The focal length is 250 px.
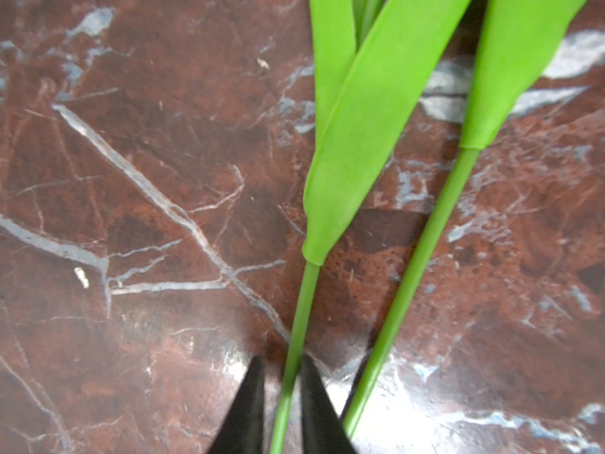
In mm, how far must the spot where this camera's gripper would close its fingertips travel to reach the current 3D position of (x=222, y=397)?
29

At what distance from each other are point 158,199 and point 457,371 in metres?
0.125

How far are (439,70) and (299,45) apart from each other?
0.045 meters

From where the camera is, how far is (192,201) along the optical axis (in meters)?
0.092

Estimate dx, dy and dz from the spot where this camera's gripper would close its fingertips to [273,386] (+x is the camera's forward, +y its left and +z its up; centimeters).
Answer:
(0.6, 0.3, -0.8)

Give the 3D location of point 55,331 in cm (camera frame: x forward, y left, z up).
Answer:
(10.1, 10.7, -4.2)

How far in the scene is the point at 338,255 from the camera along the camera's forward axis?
93 mm

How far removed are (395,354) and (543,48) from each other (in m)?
0.096

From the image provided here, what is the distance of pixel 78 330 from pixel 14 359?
3.7 centimetres

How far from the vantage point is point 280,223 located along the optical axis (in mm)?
92

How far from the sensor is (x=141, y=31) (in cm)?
8.5

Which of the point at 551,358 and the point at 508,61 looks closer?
the point at 508,61

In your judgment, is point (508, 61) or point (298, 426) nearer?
point (508, 61)

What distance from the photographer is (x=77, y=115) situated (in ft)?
0.293

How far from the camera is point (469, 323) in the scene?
94mm

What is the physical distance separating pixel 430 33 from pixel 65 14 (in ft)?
0.405

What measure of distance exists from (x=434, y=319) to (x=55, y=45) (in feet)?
0.548

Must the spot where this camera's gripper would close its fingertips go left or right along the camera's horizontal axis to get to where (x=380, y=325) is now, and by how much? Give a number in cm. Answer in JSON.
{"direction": "right", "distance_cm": 3.7}

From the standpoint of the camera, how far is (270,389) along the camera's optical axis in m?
0.100

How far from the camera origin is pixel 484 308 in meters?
0.094

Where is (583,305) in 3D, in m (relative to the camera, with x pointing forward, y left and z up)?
(0.092, -0.093, -0.024)

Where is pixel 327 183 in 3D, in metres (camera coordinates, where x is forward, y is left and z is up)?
(0.081, -0.007, 0.013)

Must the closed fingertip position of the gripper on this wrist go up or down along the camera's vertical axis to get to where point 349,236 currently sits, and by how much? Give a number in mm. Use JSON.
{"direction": "up", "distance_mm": 47}

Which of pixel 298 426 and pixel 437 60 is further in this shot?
pixel 298 426

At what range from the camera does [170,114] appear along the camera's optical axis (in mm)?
88
